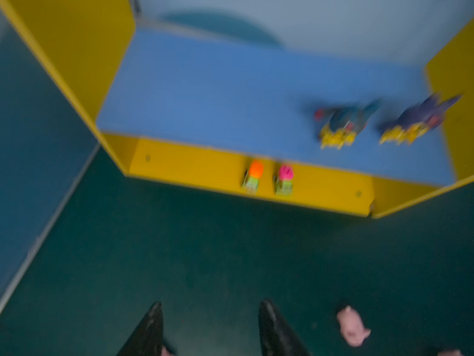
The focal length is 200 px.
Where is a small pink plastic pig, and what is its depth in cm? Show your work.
Pixel: (353, 331)
Edge pixels: (341, 334), (361, 320)
Size in pixels = sqrt((361 - 341)^2 + (334 - 320)^2) = 24 px
Real size: about 3.6 cm
Distance = focal length * real size / size in pixels = 200 * 3.6 / 24 = 30.0 cm
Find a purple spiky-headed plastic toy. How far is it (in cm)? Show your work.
Pixel: (422, 118)
Edge pixels: (413, 106), (427, 130)
Size in pixels = sqrt((427 - 413)^2 + (130 - 106)^2) = 28 px
Real size: about 3.2 cm
Distance = focal length * real size / size in pixels = 200 * 3.2 / 28 = 22.9 cm
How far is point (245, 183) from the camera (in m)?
0.371
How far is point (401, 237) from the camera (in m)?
0.374
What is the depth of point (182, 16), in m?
0.436
